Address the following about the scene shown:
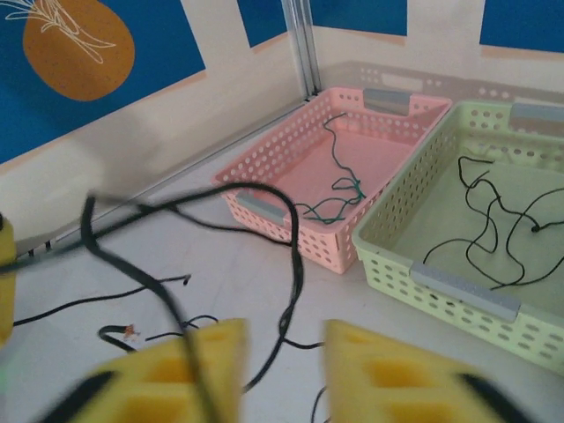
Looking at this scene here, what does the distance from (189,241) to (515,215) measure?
1.387 ft

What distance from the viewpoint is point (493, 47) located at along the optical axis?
0.464 m

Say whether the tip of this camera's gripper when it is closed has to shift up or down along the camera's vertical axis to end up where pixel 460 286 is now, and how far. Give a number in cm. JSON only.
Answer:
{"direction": "down", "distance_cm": 2.4}

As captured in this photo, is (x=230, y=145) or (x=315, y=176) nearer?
(x=315, y=176)

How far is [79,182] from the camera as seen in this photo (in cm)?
65.1

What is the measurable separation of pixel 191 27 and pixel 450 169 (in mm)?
518

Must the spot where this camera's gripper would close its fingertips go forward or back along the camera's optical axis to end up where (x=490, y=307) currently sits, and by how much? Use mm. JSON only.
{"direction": "forward", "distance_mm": 160}

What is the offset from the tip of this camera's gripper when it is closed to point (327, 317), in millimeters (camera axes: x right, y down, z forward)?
(48, 79, 272)

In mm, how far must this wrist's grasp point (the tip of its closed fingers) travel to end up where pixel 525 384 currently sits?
292

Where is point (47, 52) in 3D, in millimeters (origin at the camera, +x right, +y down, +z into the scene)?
(-365, -249, 537)

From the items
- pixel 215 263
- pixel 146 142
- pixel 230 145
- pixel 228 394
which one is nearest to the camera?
pixel 228 394

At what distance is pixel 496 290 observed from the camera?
1.110 feet

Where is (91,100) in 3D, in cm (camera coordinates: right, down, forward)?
(-33.0, -19.3, 60.0)

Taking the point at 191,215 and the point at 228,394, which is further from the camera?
the point at 191,215

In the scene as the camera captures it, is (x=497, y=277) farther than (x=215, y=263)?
No

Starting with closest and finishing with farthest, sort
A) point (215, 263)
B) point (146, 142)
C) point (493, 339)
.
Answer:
point (493, 339) → point (215, 263) → point (146, 142)

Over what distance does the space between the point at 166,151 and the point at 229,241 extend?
328 millimetres

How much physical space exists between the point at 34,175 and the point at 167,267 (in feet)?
1.093

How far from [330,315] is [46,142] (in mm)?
557

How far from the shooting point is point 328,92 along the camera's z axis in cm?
58.4

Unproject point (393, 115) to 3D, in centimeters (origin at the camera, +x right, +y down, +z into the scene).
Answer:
(17.6, -15.0, 53.7)

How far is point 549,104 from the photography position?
446 millimetres

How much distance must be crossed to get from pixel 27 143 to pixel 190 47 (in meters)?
0.331

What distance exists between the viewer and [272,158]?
53.5 cm

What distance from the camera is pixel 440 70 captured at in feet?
1.799

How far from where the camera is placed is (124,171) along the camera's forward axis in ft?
2.264

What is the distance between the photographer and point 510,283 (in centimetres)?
34.0
